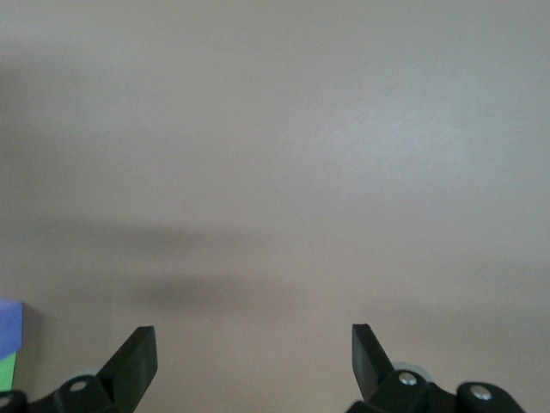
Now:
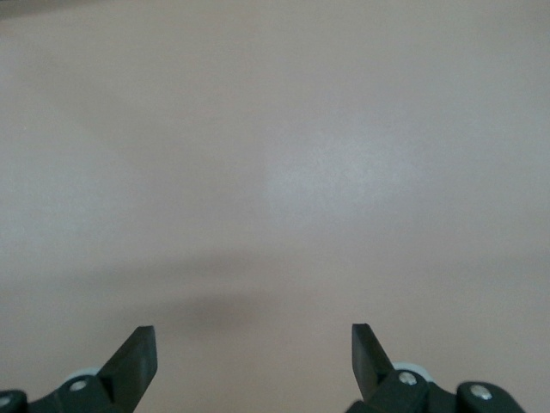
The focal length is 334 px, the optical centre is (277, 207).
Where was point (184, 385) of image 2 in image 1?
[241, 269]
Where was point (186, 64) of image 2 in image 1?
out of view
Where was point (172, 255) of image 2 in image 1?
[262, 92]
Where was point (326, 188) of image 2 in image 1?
[494, 43]
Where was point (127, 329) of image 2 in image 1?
[180, 180]
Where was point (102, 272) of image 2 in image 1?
[162, 94]
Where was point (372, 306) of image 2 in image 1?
[511, 219]
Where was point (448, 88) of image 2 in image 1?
out of view
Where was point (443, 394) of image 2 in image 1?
on the gripper
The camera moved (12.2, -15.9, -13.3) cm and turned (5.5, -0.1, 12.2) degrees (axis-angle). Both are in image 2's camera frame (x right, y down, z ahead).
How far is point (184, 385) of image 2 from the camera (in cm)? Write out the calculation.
Match in image 1: (241, 269)
Lens distortion: small
Without the rotation = (241, 269) rotated by (-5.5, 0.1, -12.2) degrees = (258, 309)
Parallax in y = 309 − 385 = -76 px
Pixels from centre = 309 − 207 = 102 px
Depth = (focal length × move down − pixels from centre × move ahead) ÷ parallax = (334 × (-15.9) − 102 × (-13.3)) ÷ (-76) = (-5310.6 − (-1356.6)) ÷ (-76) = -3954 ÷ (-76) = 52.0 cm
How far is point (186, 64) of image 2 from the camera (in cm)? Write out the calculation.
Match in image 1: out of view, so can't triangulate
Estimated depth ≈ 50.9 cm
